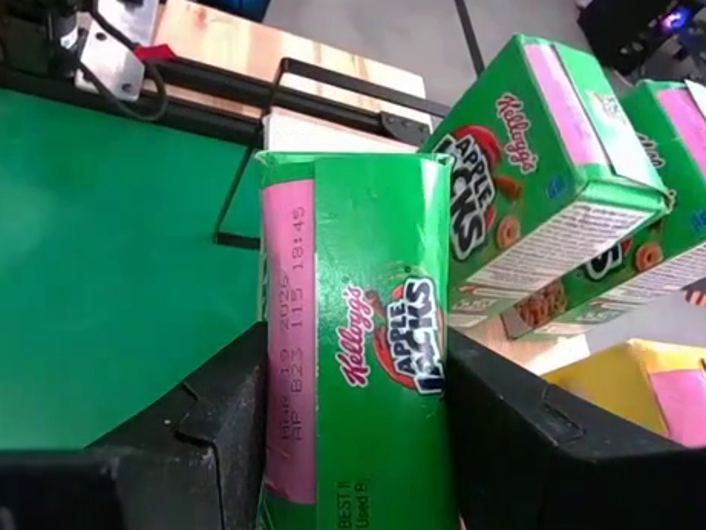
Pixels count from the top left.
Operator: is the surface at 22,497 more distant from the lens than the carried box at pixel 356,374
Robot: no
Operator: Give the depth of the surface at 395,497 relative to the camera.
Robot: 8.0 cm
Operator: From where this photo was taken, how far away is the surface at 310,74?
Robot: 26.8 cm
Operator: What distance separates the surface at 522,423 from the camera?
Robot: 6.6 cm
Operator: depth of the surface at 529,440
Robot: 6.5 cm
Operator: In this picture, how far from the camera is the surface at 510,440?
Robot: 7.0 cm
